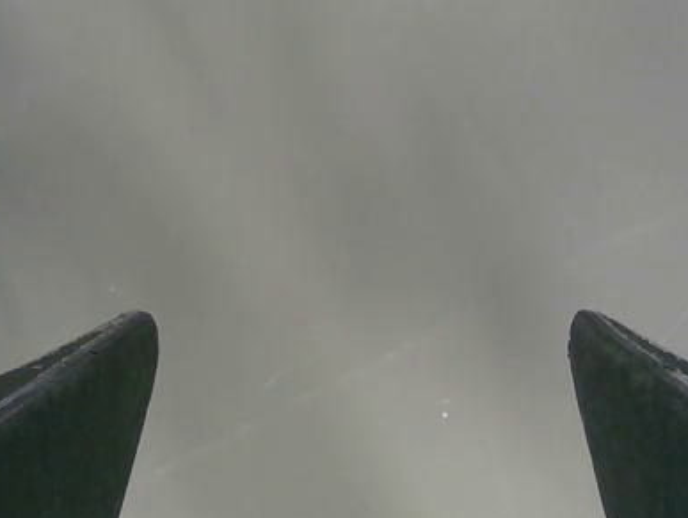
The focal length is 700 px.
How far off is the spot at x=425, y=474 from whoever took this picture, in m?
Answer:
approximately 0.266 meters
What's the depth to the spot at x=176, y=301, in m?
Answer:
approximately 0.282 meters
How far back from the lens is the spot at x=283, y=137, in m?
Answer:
approximately 0.266 meters
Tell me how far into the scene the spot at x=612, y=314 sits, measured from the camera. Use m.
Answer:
approximately 0.245 meters
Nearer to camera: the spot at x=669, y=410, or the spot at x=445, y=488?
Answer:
the spot at x=669, y=410
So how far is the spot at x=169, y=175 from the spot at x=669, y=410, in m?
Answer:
approximately 0.220 meters
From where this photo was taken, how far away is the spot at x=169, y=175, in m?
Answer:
approximately 0.277 meters
